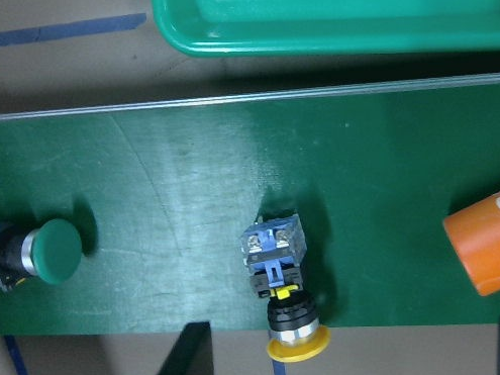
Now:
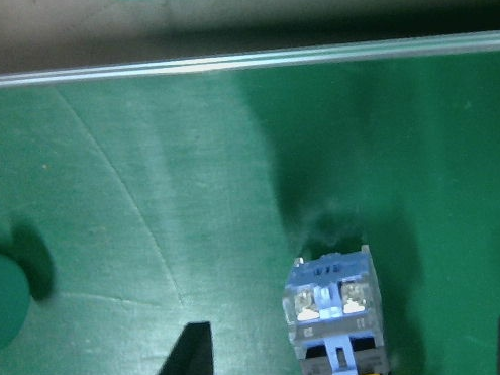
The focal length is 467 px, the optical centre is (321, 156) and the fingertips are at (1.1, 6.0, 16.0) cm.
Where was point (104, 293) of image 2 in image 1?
[130, 249]
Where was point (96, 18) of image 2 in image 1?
[176, 69]
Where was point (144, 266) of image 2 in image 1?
[157, 229]
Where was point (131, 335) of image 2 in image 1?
[146, 278]
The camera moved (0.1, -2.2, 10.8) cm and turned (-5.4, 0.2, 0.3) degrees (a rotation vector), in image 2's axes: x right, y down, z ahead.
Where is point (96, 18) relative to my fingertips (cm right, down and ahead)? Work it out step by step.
In image 1: (176, 69)
Lens distortion: small
Without the rotation = (176, 69) rotated by (5.4, -0.2, -0.3) degrees = (170, 23)
Disparity in x = 170 - 96 = 74 px
Pixels from centre = 170 - 321 = -151 px
Depth = (focal length * move right - pixels from centre * move ahead) / disparity = (467 * 0.1 - (-151) * 10.8) / 74 = (46.7 - (-1630.8)) / 74 = 1677.5 / 74 = 22.7 cm
Right of the camera = (x - centre x) * depth / focal length = (96 - 321) * 22.7 / 467 = -10.9 cm
Down from the camera = (y - centre y) * depth / focal length = (18 - 156) * 22.7 / 467 = -6.7 cm
From the fingertips = (right, down, depth) - fingertips = (-10.9, -6.7, 22.7) - (1.1, 6.0, 16.0) = (-12.0, -12.7, 6.7) cm
If I closed now, would that point be between the fingertips? no
